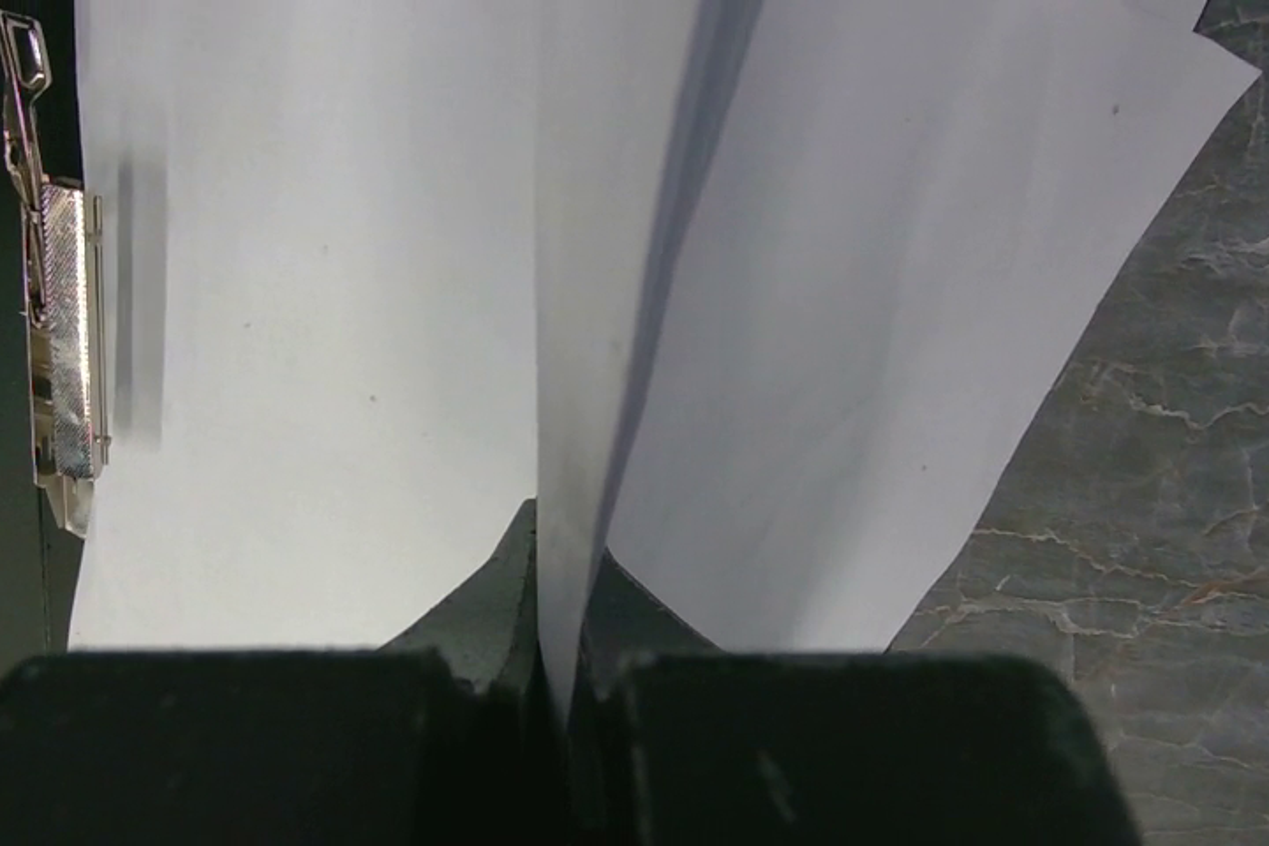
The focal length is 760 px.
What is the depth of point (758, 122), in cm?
15.5
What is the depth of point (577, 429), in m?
0.186
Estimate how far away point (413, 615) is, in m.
0.213
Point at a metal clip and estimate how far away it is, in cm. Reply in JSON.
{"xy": [57, 207], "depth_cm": 16.2}
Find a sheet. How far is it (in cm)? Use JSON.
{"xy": [945, 171], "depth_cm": 15.6}
